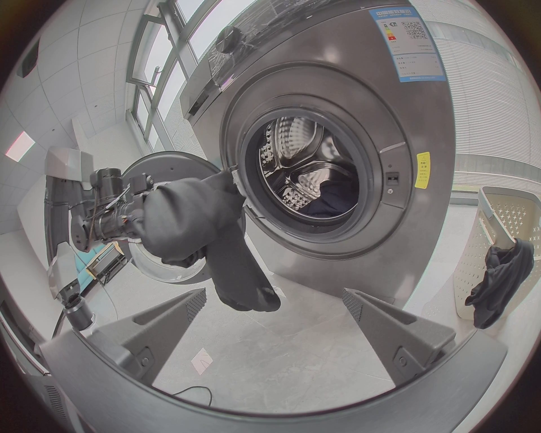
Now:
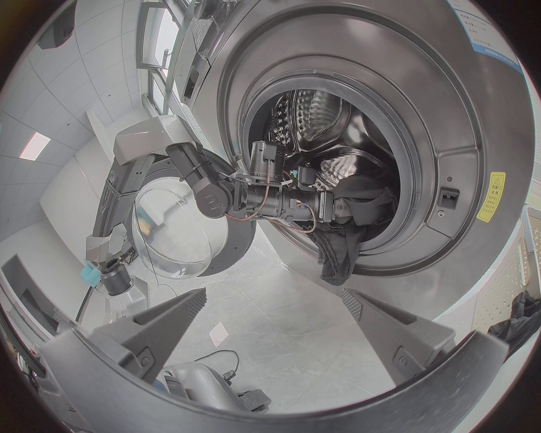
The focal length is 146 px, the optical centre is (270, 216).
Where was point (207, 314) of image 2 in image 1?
[195, 328]
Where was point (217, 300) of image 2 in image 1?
[204, 313]
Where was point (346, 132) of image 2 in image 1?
[319, 150]
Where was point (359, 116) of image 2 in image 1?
[329, 137]
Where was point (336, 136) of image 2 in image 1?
[311, 154]
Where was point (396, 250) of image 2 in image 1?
[365, 230]
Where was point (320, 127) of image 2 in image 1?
[298, 147]
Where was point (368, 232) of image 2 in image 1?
[339, 224]
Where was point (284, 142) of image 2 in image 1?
[267, 159]
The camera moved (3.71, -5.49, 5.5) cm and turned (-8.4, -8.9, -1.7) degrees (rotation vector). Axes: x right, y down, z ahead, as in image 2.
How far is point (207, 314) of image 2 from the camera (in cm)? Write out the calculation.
Same point in image 1: (195, 328)
Lens distortion: too large to triangulate
Estimated depth ≈ 62.6 cm
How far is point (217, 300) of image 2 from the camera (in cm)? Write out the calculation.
Same point in image 1: (204, 313)
Lens distortion: too large to triangulate
Estimated depth ≈ 68.1 cm
